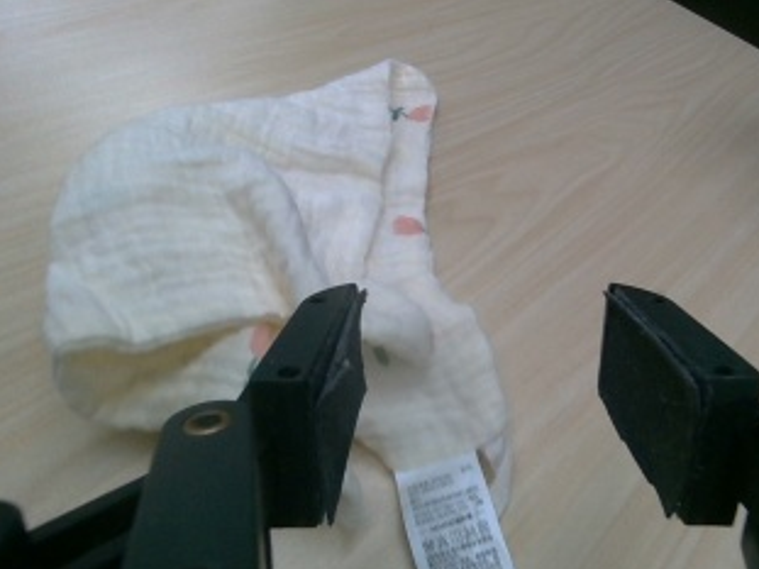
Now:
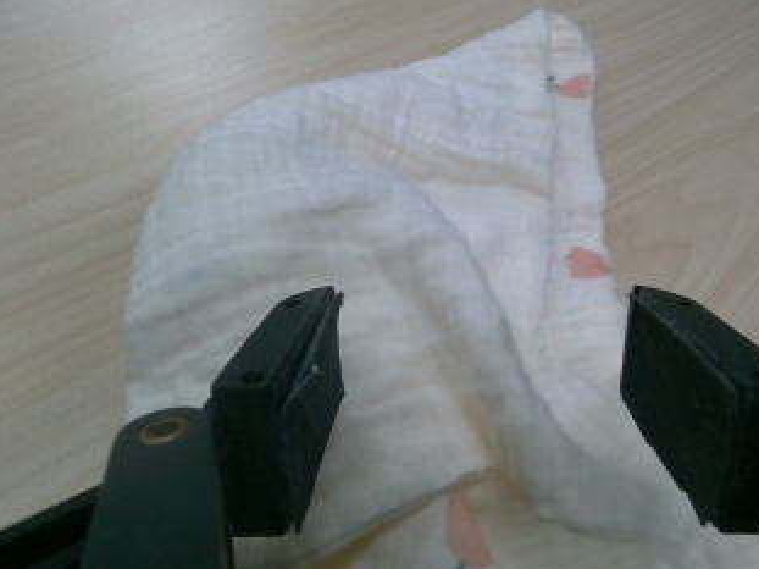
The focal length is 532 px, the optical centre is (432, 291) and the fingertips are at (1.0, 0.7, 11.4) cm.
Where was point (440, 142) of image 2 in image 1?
[296, 142]
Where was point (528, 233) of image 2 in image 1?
[360, 203]
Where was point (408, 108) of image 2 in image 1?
[274, 119]
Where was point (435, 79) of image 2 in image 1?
[299, 103]
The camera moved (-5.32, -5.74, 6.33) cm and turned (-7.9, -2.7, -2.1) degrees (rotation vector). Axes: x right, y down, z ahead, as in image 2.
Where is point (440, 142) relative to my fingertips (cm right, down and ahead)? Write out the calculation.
In image 1: (296, 142)
Lens distortion: small
Without the rotation = (296, 142) rotated by (7.9, 2.7, 2.1) degrees = (323, 57)
Disparity in x = 323 - 440 = -117 px
Pixels from centre = 323 - 432 = -109 px
Depth = (focal length * move right - pixels from centre * move ahead) / disparity = (532 * (-5.32) - (-109) * 6.33) / (-117) = (-2830.24 - (-689.97)) / (-117) = -2140.27 / (-117) = 18.3 cm
Right of the camera = (x - centre x) * depth / focal length = (440 - 432) * 18.3 / 532 = 0.3 cm
Down from the camera = (y - centre y) * depth / focal length = (142 - 291) * 18.3 / 532 = -5.1 cm
From the fingertips = (right, down, depth) - fingertips = (0.3, -5.1, 18.3) - (1.0, 0.7, 11.4) = (-0.7, -5.8, 6.9) cm
Between the fingers? no
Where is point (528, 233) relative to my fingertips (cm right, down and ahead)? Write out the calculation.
In image 1: (360, 203)
Lens distortion: small
Without the rotation = (360, 203) rotated by (7.9, 2.7, 2.1) degrees = (388, 124)
Disparity in x = 388 - 528 = -140 px
Pixels from centre = 388 - 432 = -44 px
Depth = (focal length * move right - pixels from centre * move ahead) / disparity = (532 * (-5.32) - (-44) * 6.33) / (-140) = (-2830.24 - (-278.52)) / (-140) = -2551.72 / (-140) = 18.2 cm
Right of the camera = (x - centre x) * depth / focal length = (528 - 432) * 18.2 / 532 = 3.3 cm
Down from the camera = (y - centre y) * depth / focal length = (233 - 291) * 18.2 / 532 = -2.0 cm
From the fingertips = (right, down, depth) - fingertips = (3.3, -2.0, 18.2) - (1.0, 0.7, 11.4) = (2.3, -2.7, 6.8) cm
Between the fingers? no
